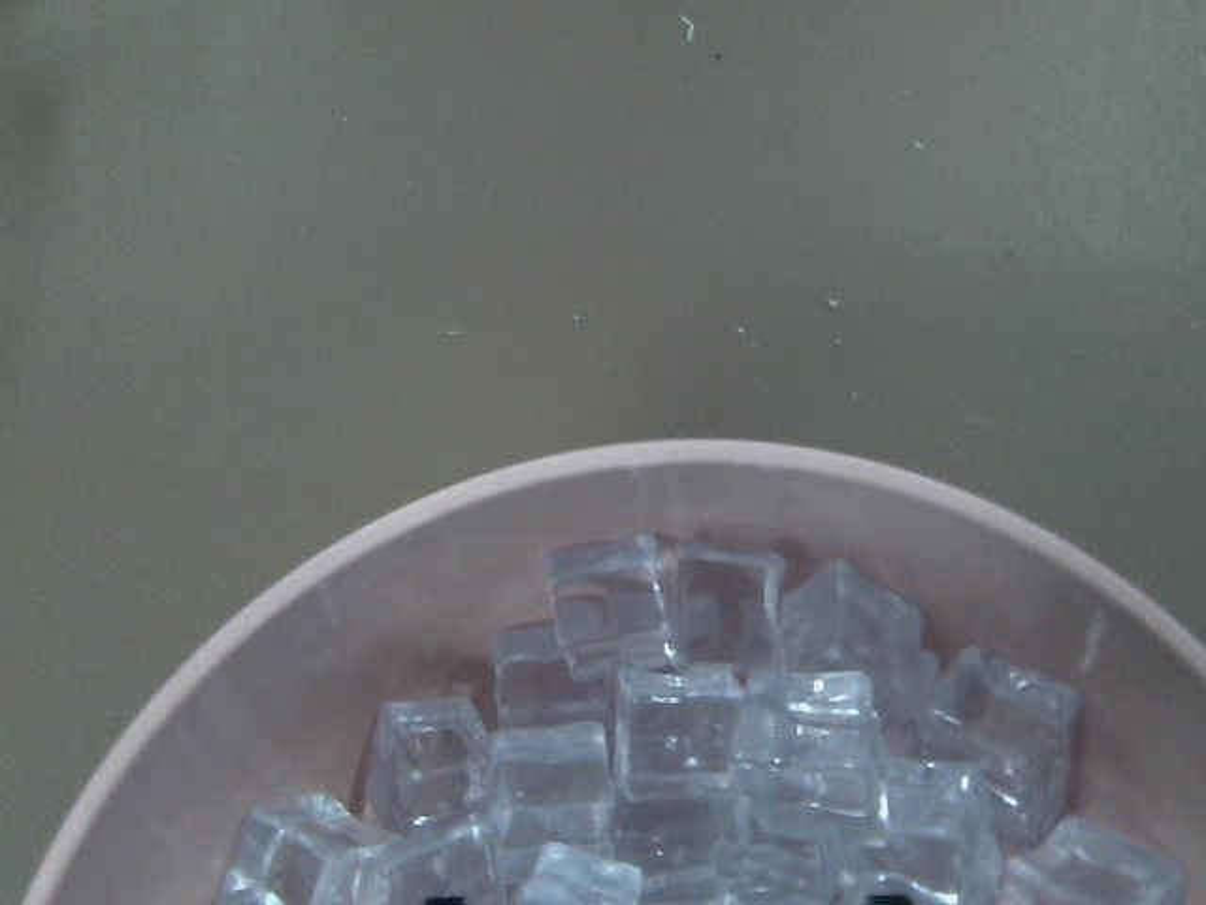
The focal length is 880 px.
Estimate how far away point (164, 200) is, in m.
0.234
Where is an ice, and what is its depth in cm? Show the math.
Pixel: (428, 743)
Edges: (428, 700), (428, 828)
Apparent size = 828 − 700 = 128 px
Real size ≈ 2.6 cm
Distance from the camera = focal length × real size / apparent size = 880 × 2.6 / 128 = 17.9 cm
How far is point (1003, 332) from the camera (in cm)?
23.0
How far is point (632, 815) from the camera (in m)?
0.163
